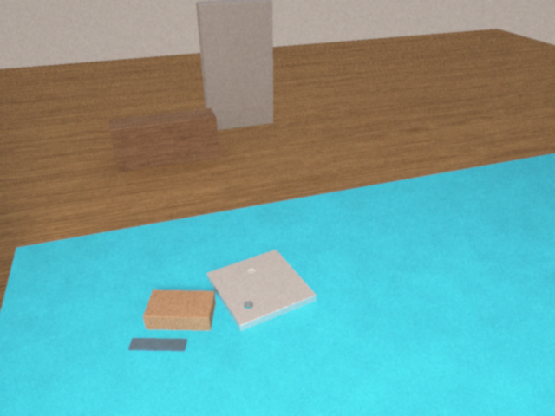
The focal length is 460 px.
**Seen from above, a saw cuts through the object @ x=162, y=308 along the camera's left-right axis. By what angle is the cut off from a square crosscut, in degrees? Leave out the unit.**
88

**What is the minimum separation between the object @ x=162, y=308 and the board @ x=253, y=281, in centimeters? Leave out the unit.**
1.0

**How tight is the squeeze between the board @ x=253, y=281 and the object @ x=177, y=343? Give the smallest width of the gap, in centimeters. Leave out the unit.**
7.1

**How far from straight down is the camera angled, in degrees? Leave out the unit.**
57

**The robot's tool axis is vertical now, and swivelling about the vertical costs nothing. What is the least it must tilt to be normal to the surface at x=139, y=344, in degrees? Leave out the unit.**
2

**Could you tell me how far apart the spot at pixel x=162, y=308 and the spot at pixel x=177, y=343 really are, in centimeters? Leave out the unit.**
5.6

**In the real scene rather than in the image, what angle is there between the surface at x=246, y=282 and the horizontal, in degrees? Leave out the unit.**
0

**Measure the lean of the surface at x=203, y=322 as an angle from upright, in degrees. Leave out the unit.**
0

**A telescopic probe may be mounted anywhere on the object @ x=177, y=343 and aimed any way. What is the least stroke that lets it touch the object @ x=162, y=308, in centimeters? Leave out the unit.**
1.8

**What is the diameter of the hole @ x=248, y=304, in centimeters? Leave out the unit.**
1.6

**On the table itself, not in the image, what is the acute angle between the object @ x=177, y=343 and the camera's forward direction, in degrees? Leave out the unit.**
89

